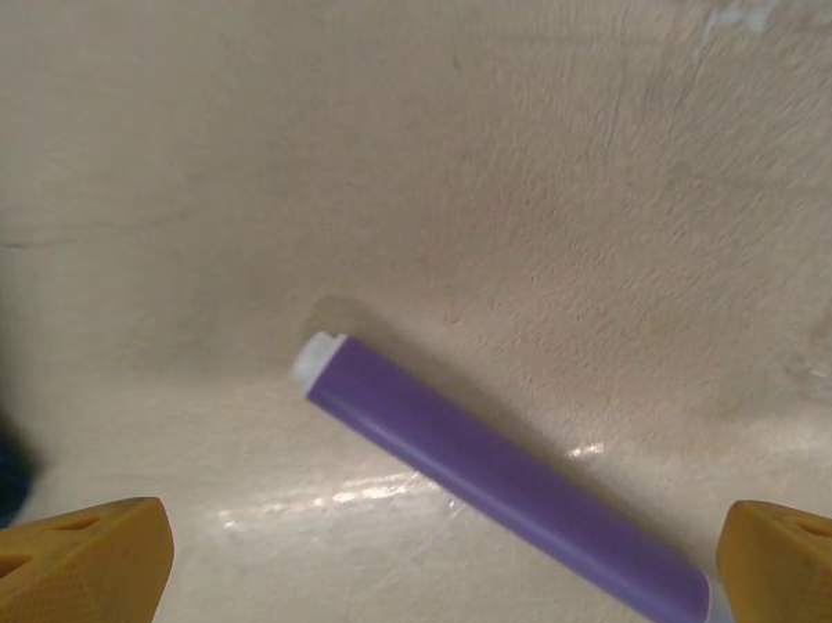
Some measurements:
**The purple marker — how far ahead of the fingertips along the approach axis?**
In the gripper's forward direction, the gap from the tips to the purple marker measures 0.5 inches.

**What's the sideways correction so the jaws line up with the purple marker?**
The off-center distance of the purple marker from the gripper centerline is 0.5 inches to the right.

